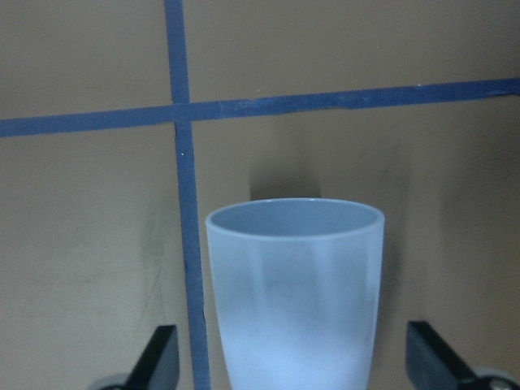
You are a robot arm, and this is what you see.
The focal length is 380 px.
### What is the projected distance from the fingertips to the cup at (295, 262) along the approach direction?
1.8 cm

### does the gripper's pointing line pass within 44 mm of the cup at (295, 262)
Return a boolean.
true

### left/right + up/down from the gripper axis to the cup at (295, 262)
right 0.4 cm, then up 2.5 cm

